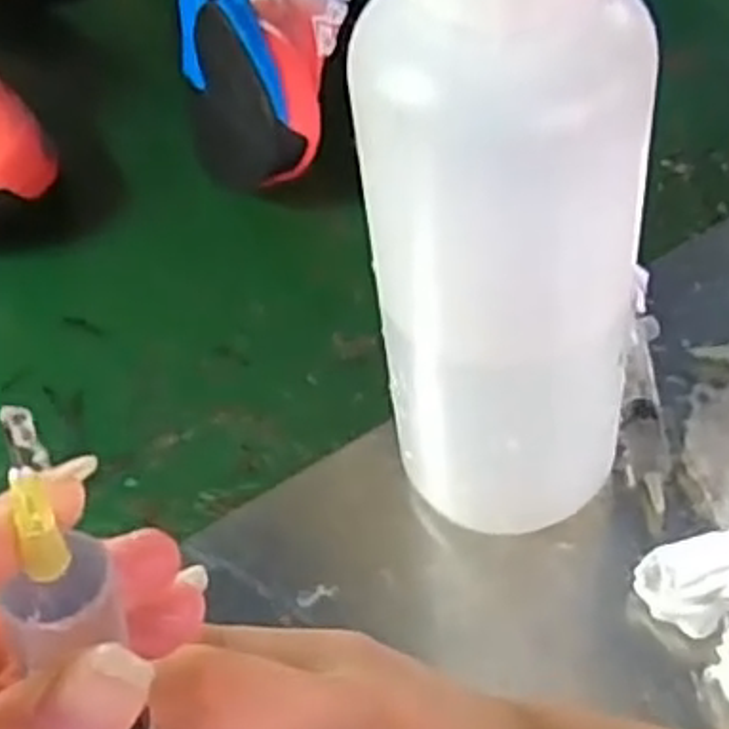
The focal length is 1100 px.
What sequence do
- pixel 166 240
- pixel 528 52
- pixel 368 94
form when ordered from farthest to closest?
pixel 166 240 → pixel 368 94 → pixel 528 52

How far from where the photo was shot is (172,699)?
0.193 meters

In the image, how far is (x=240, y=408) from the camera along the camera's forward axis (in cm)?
55.8

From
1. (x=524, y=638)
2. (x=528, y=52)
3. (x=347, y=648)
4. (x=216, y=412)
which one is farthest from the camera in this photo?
(x=216, y=412)

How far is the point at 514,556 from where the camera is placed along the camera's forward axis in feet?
1.478

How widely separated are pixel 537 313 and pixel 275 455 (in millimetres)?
200

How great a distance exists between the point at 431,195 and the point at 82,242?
0.357 m

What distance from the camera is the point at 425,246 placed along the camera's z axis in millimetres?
365

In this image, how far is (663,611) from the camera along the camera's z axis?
0.417 m

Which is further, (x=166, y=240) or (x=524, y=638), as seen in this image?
(x=166, y=240)

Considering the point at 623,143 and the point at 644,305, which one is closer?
the point at 623,143

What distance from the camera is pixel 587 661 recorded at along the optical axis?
41.3cm

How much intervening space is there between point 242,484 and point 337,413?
0.058 meters

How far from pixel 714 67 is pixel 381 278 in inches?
18.05

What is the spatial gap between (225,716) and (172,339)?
0.413m

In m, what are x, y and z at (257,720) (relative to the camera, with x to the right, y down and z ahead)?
(-0.020, 0.066, 0.202)

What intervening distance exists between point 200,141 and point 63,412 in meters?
0.201

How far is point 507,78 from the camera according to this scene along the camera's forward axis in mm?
305

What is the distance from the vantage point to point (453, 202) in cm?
34.5

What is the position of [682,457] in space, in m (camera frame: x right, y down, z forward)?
(0.137, 0.040, 0.466)

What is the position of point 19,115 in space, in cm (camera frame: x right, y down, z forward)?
(-20.3, -14.7, 66.2)

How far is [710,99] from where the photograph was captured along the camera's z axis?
70.0 centimetres

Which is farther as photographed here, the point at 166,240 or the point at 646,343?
the point at 166,240
